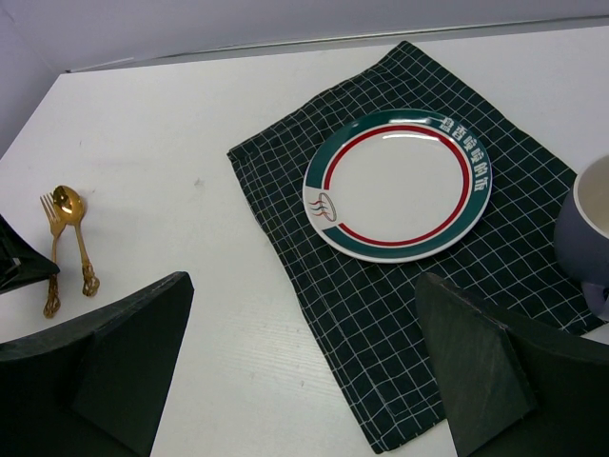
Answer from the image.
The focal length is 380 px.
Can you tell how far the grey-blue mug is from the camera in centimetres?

~26.2 cm.

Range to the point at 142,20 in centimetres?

~67.2 cm.

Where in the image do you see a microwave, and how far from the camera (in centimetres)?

I can't spot any microwave.

